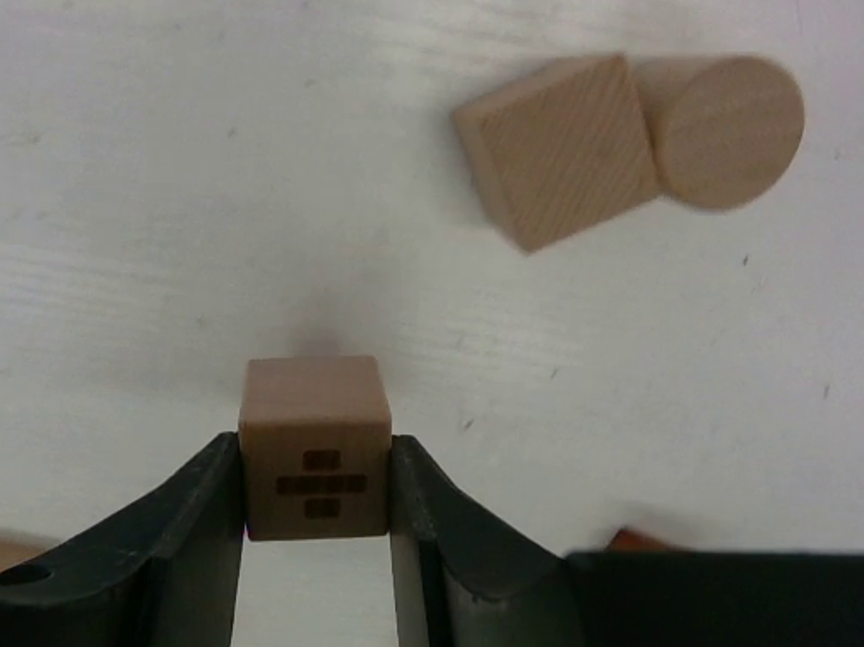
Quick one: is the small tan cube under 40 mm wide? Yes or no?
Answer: Yes.
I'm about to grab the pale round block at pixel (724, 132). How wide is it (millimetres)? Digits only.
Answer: 30
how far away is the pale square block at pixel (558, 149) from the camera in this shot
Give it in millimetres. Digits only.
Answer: 130
